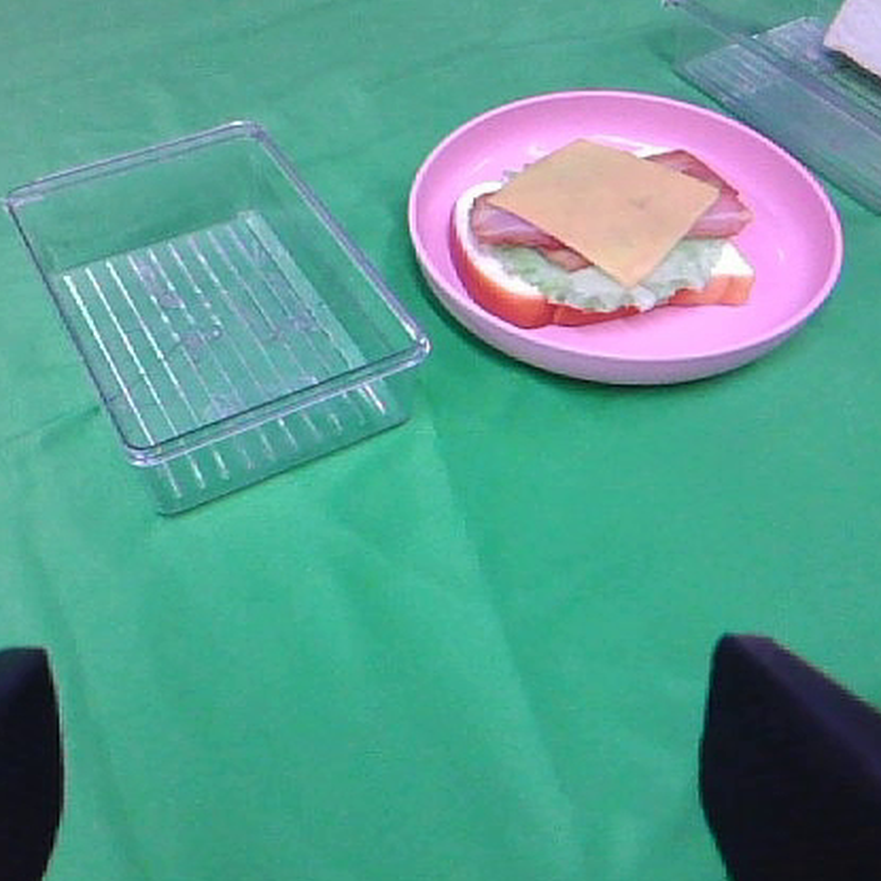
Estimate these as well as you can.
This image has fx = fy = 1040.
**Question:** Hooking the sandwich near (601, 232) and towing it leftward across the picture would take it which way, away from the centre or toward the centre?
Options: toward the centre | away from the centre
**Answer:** toward the centre

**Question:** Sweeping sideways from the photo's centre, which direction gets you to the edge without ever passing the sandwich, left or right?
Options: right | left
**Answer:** left

